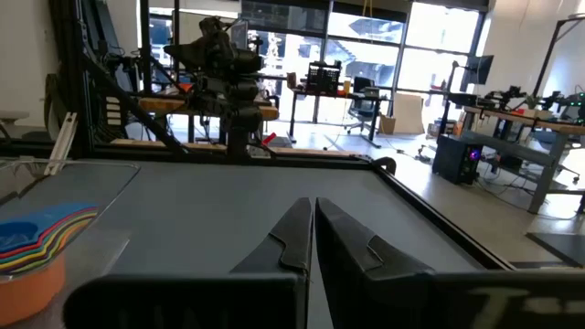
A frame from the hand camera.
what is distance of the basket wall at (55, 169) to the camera About 56.9 cm.
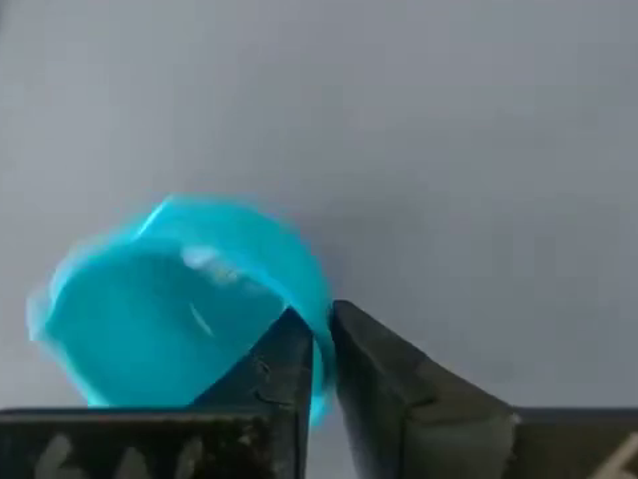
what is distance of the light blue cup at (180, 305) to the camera About 12.5 cm.
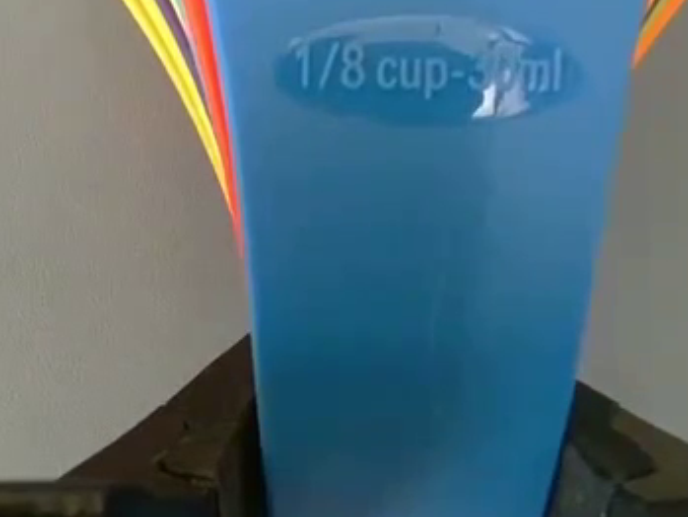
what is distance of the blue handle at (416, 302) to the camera About 6.6 cm.
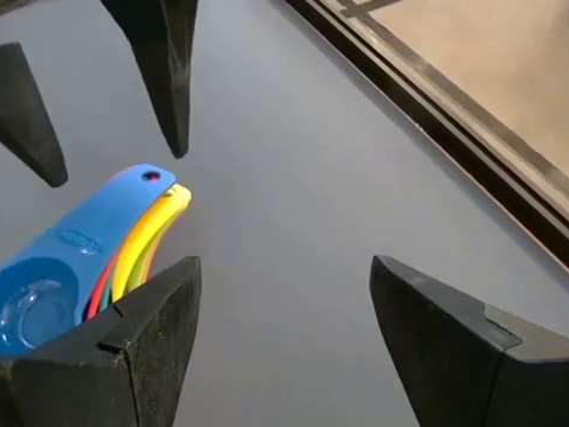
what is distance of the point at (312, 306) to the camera About 23.9 cm.
